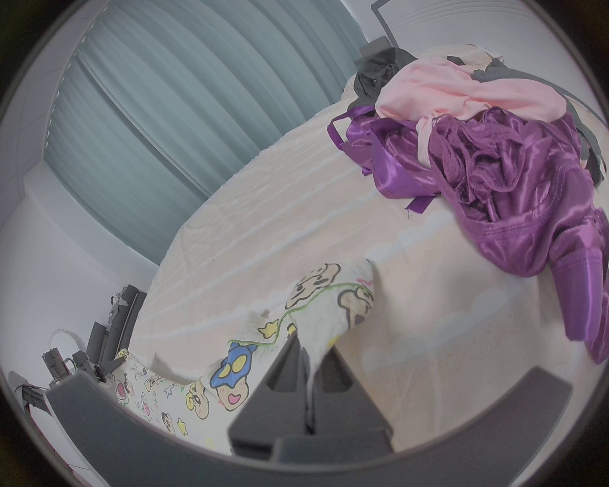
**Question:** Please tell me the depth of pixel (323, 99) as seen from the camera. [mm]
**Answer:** 915

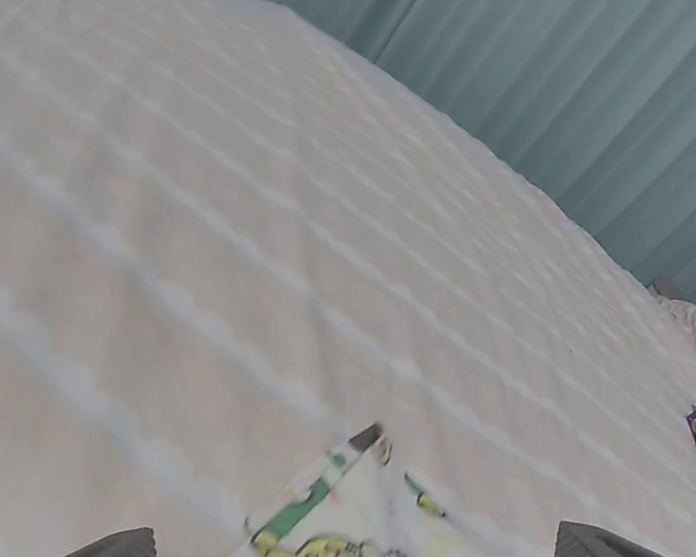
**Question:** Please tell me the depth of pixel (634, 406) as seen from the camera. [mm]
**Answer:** 474

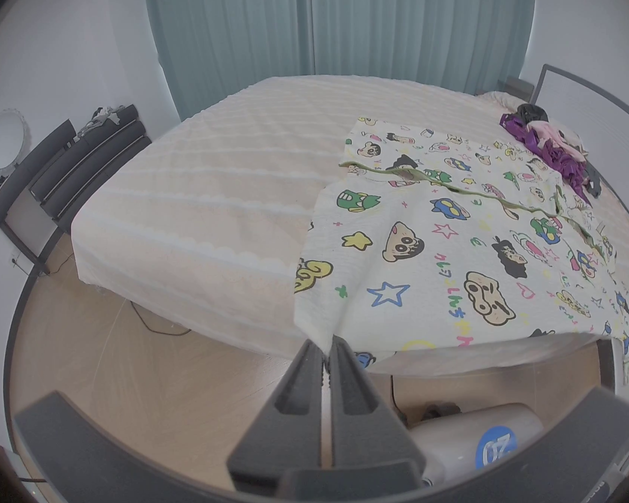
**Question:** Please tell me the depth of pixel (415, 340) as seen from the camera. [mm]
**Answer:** 98

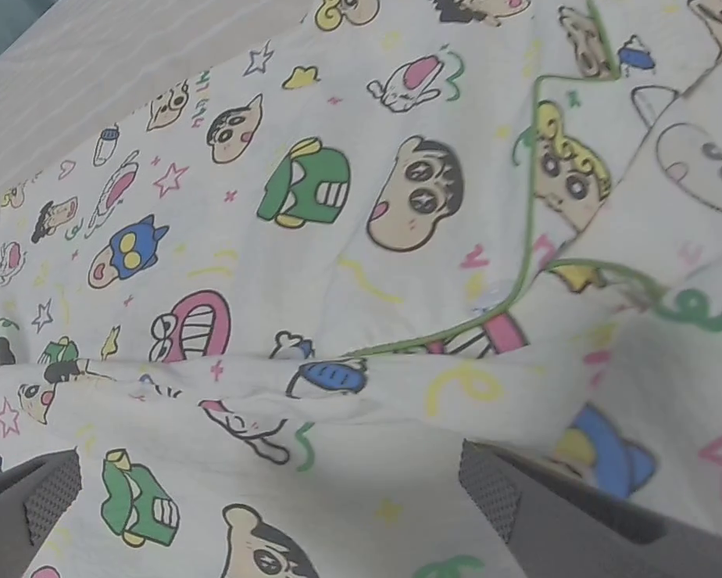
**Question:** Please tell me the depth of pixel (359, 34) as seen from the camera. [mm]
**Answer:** 219

